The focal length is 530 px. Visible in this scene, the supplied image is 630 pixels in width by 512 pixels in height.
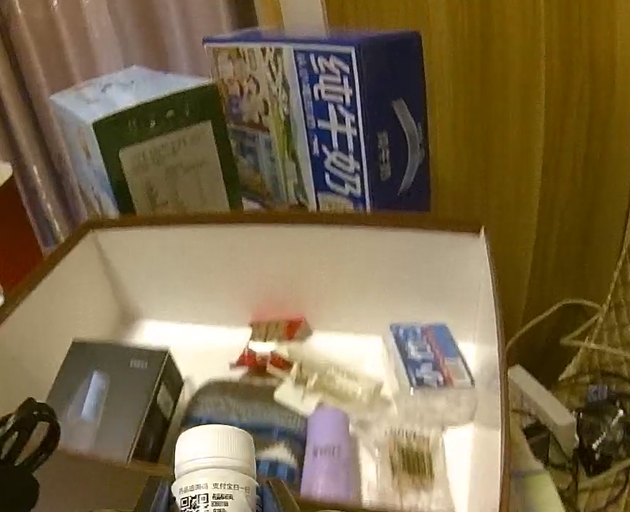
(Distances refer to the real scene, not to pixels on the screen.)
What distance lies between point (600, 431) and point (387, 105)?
1.836ft

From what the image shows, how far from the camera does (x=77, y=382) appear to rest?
33.1cm

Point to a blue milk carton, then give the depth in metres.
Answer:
(360, 118), 0.485 metres

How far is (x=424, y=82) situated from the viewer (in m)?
0.515

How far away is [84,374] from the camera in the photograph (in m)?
0.335

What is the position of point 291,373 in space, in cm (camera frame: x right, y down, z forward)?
(-1.6, 8.3, 37.3)

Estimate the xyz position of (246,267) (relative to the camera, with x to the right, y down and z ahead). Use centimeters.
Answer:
(-5.6, 0.9, 44.2)

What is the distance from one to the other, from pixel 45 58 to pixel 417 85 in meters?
1.153

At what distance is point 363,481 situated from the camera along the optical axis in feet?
1.054

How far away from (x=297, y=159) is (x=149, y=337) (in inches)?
9.98

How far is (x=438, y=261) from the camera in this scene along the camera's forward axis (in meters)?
0.399

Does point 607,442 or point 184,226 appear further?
point 607,442

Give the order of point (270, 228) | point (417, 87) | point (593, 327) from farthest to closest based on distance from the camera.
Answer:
1. point (593, 327)
2. point (417, 87)
3. point (270, 228)

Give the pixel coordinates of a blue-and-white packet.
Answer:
[430, 355]

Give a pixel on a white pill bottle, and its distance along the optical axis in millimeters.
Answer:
(217, 505), 118 millimeters

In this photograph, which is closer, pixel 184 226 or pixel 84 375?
pixel 84 375

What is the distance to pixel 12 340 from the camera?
1.153 ft

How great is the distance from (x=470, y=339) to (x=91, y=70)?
1.251 meters

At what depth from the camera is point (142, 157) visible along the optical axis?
469mm

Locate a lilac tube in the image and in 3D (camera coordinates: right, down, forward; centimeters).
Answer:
(329, 452), at (1.2, 12.3, 32.5)

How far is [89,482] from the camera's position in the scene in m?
0.228
